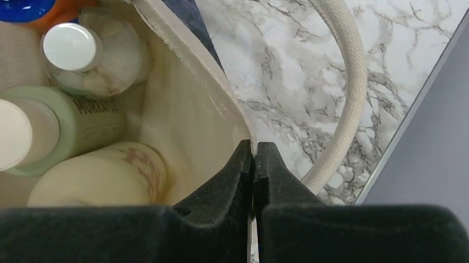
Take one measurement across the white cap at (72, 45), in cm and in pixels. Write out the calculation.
Real size ≈ 2.9 cm
Edge pixels: (72, 23), (72, 70)
Size in pixels = 70 - 23 = 47 px
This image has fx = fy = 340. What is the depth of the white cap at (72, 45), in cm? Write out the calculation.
Distance from the camera = focal length * real size / size in pixels = 340 * 2.9 / 47 = 21.0 cm
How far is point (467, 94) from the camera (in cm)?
45.6
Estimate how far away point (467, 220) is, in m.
0.362
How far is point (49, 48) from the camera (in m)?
0.203
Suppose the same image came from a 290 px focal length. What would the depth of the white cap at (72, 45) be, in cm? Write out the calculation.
Distance from the camera = focal length * real size / size in pixels = 290 * 2.9 / 47 = 17.9 cm
